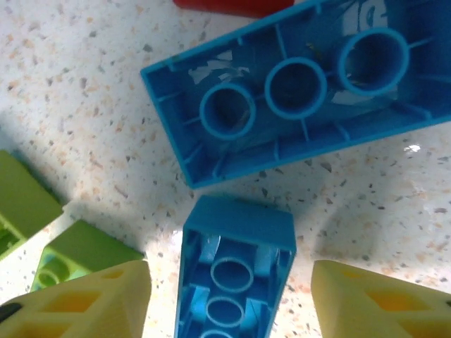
How far is the small upturned blue lego near (x=236, y=274) laterally from where the fingertips are?
0.2 cm right.
Q: Based on the wrist camera image, which vertical direction must the end effector shift to point directly at the longer upturned blue lego near (x=296, y=84)?
Up.
How far forward along the tool axis does the longer upturned blue lego near (x=296, y=84) sit relative to the gripper's fingertips?
1.3 cm.
gripper to the longer upturned blue lego near (x=296, y=84): go left or go right?
Right.
